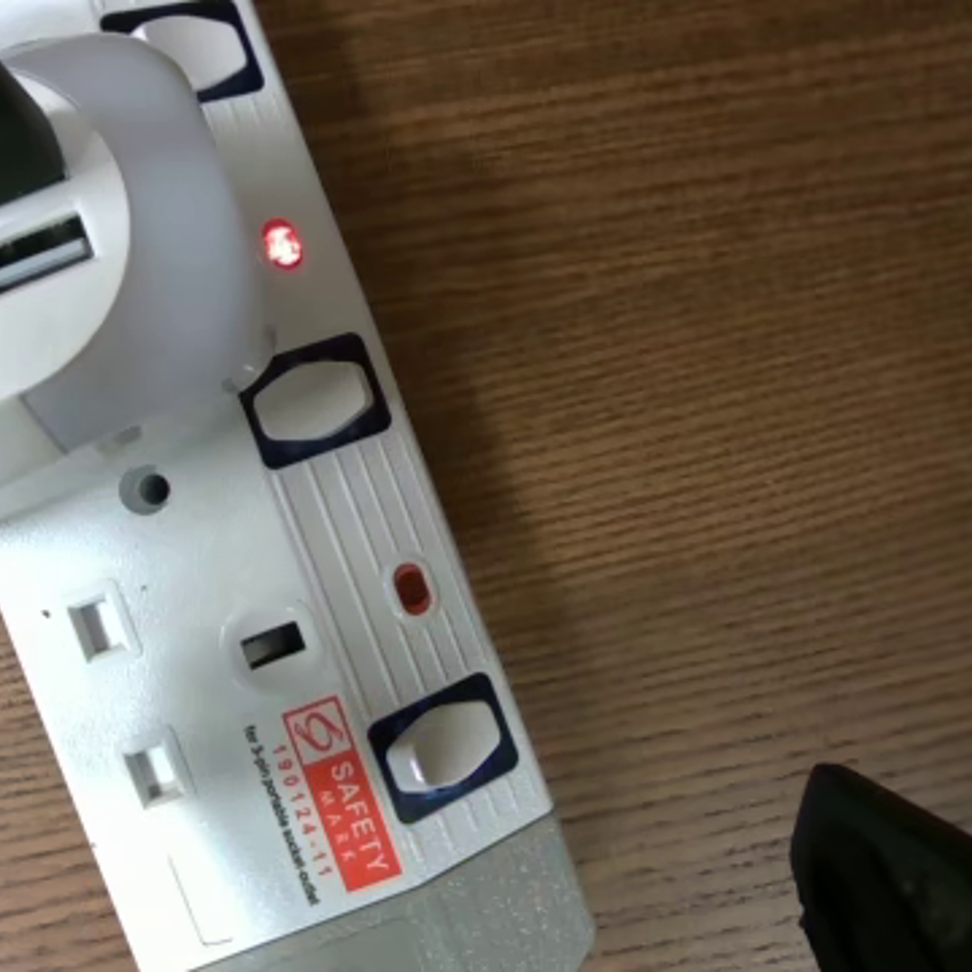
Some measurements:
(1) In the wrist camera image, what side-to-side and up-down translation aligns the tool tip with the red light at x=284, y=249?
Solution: 0.01 m left, 0.05 m up.
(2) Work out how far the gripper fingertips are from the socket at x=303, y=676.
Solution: About 0.03 m.
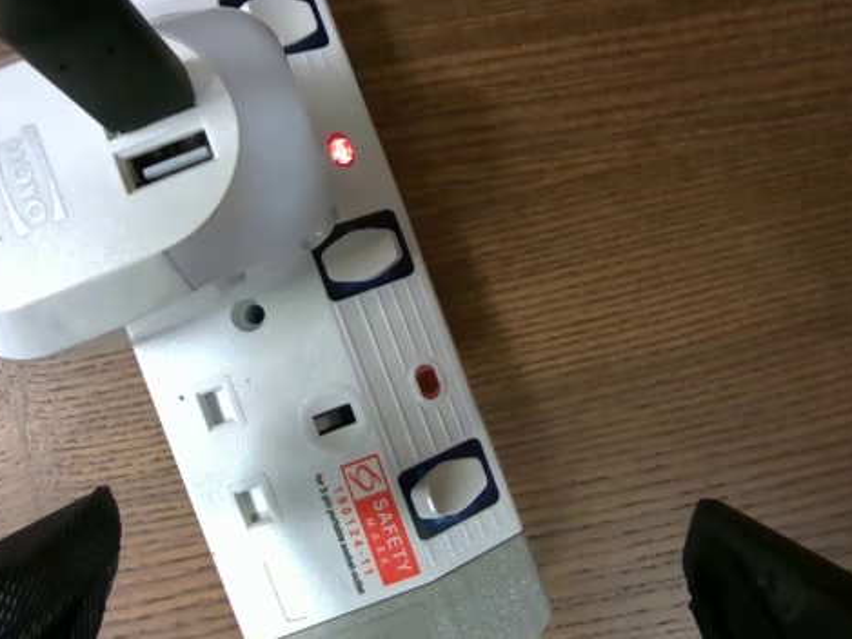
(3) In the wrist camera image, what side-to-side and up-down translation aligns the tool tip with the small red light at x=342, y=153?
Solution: 0.01 m left, 0.05 m up.
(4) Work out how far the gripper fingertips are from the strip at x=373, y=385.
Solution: About 0.04 m.
